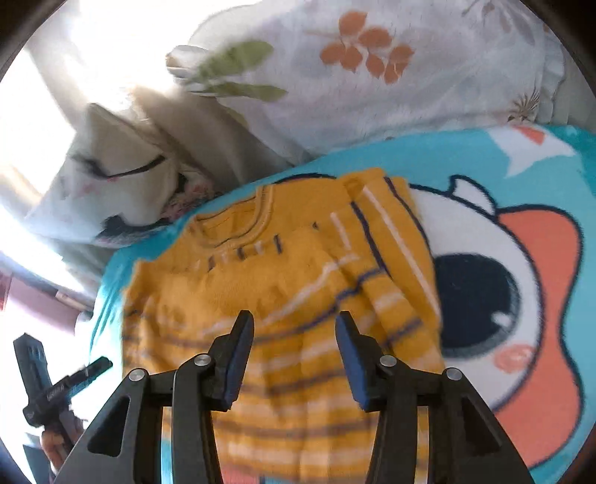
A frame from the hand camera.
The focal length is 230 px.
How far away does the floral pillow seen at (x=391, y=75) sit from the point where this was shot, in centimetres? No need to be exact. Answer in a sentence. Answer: In this image, the depth of the floral pillow seen at (x=391, y=75) is roughly 14 cm.
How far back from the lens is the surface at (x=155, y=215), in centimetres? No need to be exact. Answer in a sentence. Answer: Looking through the camera, the surface at (x=155, y=215) is about 30 cm away.
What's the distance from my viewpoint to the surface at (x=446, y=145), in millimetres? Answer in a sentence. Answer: The surface at (x=446, y=145) lies at roughly 178 mm from the camera.
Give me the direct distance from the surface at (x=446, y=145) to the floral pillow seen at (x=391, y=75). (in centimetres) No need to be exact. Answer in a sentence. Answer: The vector from the surface at (x=446, y=145) to the floral pillow seen at (x=391, y=75) has a length of 9 cm.
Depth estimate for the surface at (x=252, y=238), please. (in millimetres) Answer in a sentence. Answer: The surface at (x=252, y=238) has a depth from the camera of 229 mm.
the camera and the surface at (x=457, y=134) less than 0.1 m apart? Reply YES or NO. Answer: NO.
